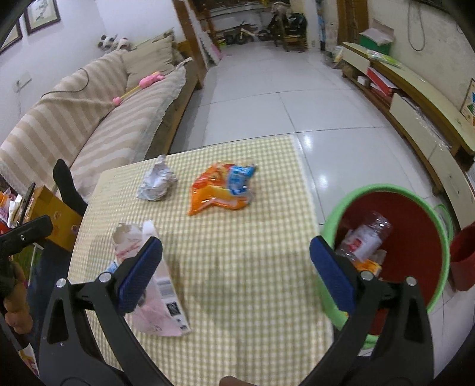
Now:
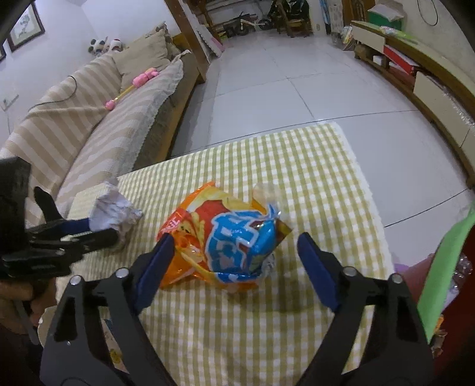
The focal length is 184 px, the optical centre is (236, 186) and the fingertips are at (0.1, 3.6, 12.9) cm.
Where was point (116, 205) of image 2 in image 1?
[164, 170]
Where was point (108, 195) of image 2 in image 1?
[159, 164]
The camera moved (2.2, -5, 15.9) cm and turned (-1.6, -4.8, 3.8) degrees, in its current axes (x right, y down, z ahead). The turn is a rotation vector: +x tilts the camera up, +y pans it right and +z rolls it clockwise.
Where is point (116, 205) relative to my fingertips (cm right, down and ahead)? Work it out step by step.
Match in image 1: (164, 170)
Lens distortion: too large to triangulate
Depth ≈ 16.3 cm
Right of the camera ≈ -12.6 cm
Down from the camera ≈ 2.0 cm
From the fingertips = (right, down, depth) − fingertips = (-12.6, 2.0, 16.3) − (0.1, 3.6, 12.9) = (-12.7, -1.6, 3.4) cm
Between the fingers? no
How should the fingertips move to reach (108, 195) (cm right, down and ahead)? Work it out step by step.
Match in image 1: (159, 164)
Lens distortion: too large to triangulate
Depth ≈ 15.6 cm
Right of the camera ≈ -13.2 cm
Down from the camera ≈ 1.0 cm
From the fingertips = (right, down, depth) − fingertips = (-13.2, 1.0, 15.6) − (0.1, 3.6, 12.9) = (-13.3, -2.6, 2.7) cm
Between the fingers? no
